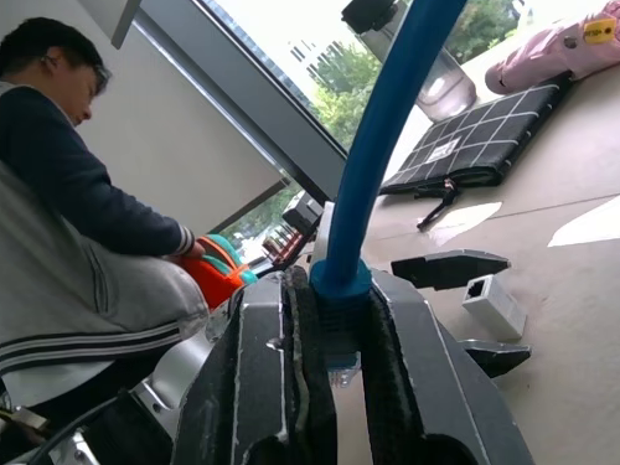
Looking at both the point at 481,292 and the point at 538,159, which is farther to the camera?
the point at 538,159

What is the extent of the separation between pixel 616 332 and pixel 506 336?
0.194 feet

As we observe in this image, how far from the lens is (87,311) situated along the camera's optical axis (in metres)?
0.905

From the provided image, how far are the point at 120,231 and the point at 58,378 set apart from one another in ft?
0.975

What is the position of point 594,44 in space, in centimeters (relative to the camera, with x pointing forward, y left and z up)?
(42.0, -23.5, 15.6)

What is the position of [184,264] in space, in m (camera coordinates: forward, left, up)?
(1.024, 0.268, -0.069)

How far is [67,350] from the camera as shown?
87.7 cm

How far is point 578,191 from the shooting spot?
34.1 cm

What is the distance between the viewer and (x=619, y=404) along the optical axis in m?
0.211

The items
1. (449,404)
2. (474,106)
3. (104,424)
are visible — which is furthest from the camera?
(474,106)

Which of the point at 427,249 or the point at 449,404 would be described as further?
the point at 427,249

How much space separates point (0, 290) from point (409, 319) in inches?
39.62

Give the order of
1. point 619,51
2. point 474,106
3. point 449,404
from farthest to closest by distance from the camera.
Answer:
point 474,106, point 619,51, point 449,404

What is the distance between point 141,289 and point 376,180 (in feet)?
3.040

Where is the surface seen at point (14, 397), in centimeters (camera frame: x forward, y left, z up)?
(88.2, 56.2, -31.4)

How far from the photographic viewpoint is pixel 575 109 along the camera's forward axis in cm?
43.3

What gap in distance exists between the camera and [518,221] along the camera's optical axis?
0.367 meters

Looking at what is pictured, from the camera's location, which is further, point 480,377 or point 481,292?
point 481,292

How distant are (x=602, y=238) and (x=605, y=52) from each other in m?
0.213

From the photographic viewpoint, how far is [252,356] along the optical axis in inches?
2.64

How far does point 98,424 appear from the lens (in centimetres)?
28.3

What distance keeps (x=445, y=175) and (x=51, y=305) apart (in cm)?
76.6

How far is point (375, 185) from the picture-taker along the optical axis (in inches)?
2.96
